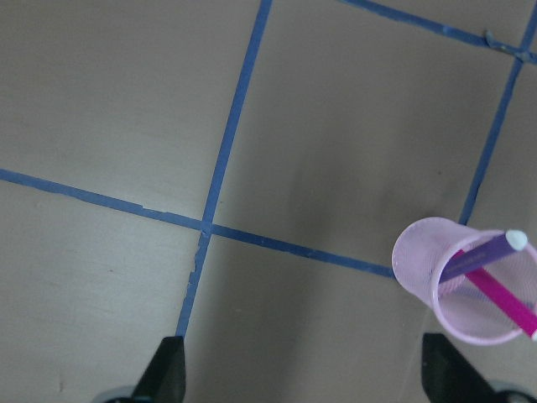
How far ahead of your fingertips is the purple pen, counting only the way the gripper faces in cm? 11.5
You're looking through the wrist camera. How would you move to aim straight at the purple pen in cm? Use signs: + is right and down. (15.4, -1.7)
